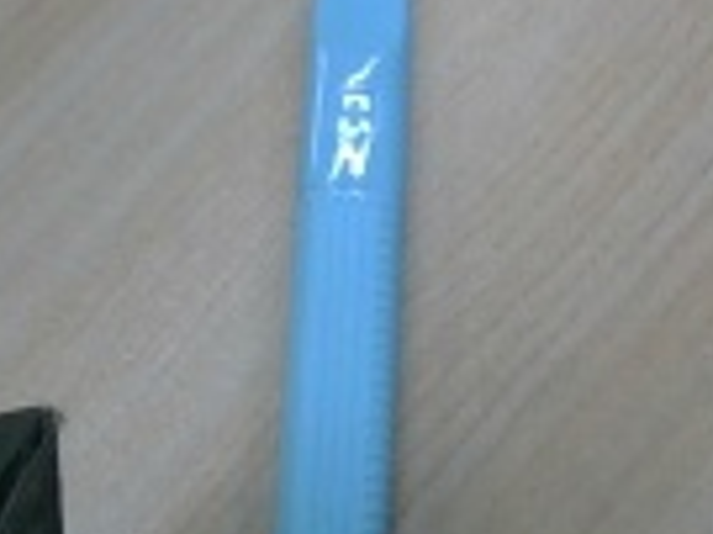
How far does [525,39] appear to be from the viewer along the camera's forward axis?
15.0cm

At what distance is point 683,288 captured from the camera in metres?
0.140

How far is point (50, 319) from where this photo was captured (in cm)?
13.8

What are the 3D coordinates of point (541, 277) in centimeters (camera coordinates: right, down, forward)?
(2.2, 0.2, 14.1)

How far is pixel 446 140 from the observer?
5.74 inches

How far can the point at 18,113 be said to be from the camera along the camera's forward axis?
146 mm

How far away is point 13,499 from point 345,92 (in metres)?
0.076

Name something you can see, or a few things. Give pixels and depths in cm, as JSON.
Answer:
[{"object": "handle", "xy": [335, 483], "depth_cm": 13.0}]

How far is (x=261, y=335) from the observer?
0.453ft

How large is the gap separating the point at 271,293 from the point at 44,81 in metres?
0.041

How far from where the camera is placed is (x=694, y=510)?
13.2 cm

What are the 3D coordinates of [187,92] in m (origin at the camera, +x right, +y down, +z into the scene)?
(-0.022, -0.022, 0.147)

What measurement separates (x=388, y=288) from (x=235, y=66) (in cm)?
3.6

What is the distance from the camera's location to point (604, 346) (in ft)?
0.453

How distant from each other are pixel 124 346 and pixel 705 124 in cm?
7.7
